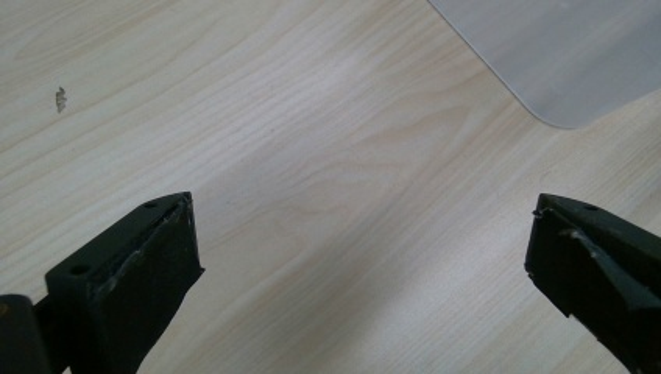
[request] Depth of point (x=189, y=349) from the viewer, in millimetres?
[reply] 162 millimetres
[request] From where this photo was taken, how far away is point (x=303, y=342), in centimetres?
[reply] 16.6 centimetres
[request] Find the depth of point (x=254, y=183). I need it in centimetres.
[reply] 18.3 centimetres
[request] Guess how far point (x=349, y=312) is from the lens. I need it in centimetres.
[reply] 17.0 centimetres
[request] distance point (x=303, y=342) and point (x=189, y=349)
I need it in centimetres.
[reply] 5.5 centimetres
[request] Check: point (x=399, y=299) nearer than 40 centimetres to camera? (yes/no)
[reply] Yes
